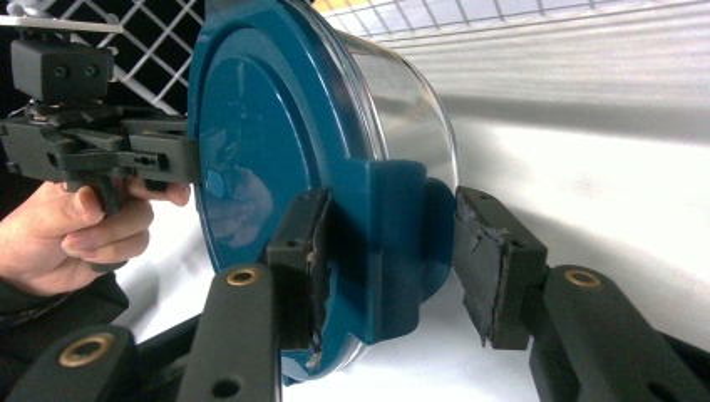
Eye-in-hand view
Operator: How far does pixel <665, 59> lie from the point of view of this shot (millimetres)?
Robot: around 150 mm
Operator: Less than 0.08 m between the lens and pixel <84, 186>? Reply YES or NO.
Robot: NO
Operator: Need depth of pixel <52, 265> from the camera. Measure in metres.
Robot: around 0.260 m
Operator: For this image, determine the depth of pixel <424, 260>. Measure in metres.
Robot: around 0.098 m
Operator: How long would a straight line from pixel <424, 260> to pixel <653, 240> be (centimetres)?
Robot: around 8.4 cm
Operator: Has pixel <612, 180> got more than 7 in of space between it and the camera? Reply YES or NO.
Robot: NO
